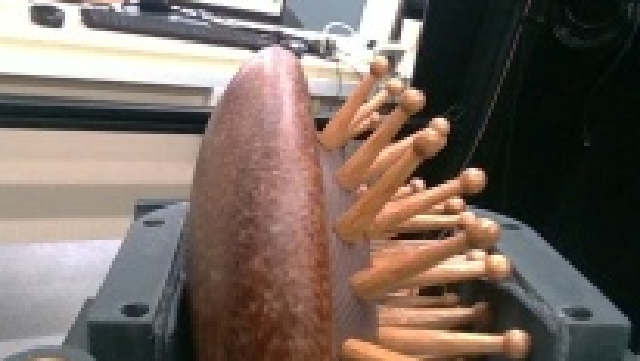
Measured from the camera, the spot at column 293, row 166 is 0.081 meters away.
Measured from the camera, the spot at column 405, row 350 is 0.091 meters away.
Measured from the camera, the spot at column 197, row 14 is 1.650 meters away.
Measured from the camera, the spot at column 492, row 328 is 0.096 meters away.
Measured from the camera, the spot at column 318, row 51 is 1.648 meters away.
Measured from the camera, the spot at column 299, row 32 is 1.772 meters away.
